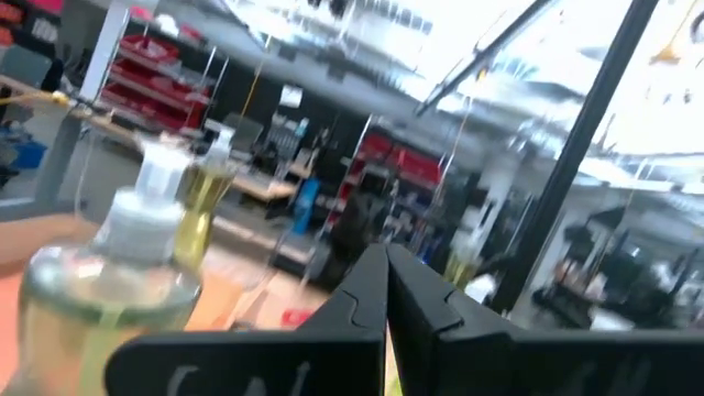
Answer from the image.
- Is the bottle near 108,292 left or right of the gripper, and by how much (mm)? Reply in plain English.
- To line the gripper up with the bottle near 108,292, it needs to move 102 millimeters left.
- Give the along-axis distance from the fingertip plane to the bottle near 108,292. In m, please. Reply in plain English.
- The gripper's remaining advance to be level with the bottle near 108,292 is 0.015 meters.
